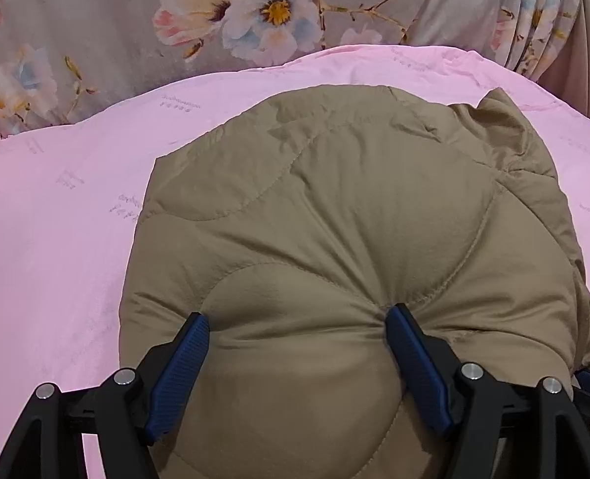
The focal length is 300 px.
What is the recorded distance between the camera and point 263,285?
0.391 feet

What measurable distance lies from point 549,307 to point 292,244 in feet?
0.390

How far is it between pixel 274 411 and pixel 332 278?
5.6 centimetres

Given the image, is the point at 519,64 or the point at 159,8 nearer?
the point at 159,8

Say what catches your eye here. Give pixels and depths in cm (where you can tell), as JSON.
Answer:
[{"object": "tan quilted puffer jacket", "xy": [320, 190], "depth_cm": 13.7}, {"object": "pink sheet", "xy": [24, 234]}]

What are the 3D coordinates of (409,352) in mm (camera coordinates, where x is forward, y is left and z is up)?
(89, -37, -37)

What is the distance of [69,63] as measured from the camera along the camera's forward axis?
0.441m

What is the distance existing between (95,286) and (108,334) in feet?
0.189

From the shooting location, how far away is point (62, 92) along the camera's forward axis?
1.597ft

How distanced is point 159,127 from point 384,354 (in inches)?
19.08

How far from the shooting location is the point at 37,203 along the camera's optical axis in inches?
13.36

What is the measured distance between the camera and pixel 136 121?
1.532 ft

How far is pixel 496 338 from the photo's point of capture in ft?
0.305

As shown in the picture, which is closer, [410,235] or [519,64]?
[410,235]

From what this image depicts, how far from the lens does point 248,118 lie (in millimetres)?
201

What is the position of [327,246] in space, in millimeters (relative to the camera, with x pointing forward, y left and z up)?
(125, -13, -3)

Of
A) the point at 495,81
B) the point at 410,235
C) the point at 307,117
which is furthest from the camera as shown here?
the point at 495,81

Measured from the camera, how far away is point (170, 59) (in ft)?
1.756
